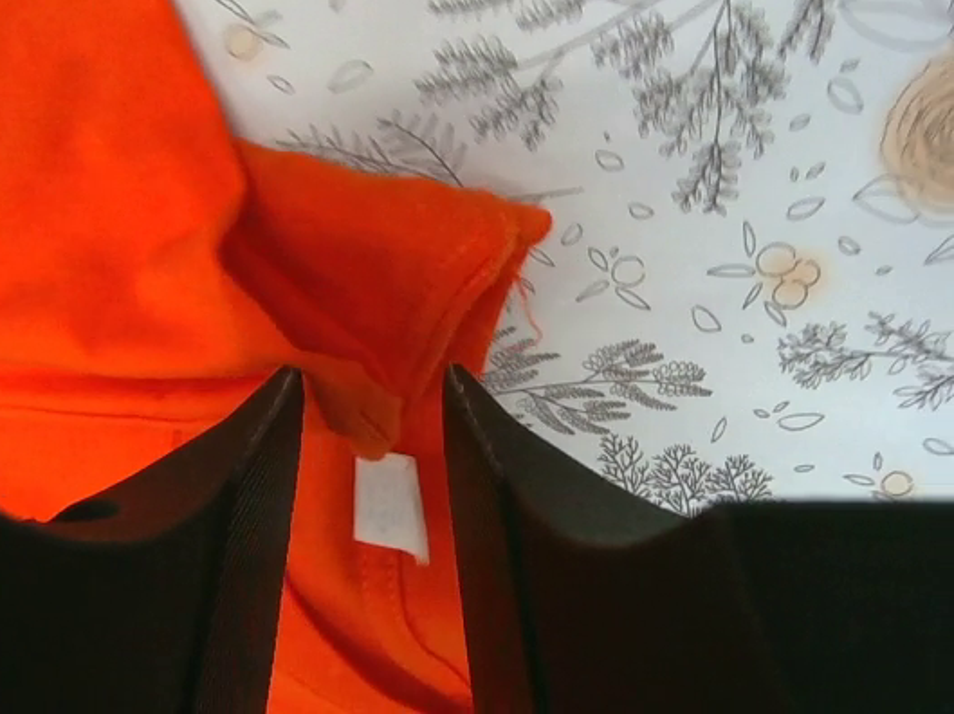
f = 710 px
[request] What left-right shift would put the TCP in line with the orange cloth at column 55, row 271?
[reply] 8.5 centimetres to the left
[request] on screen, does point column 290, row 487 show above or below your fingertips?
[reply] Below
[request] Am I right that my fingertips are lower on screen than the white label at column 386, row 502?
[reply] No
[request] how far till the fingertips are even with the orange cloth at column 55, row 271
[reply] Around 4.4 centimetres
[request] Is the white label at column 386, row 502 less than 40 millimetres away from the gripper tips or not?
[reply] No
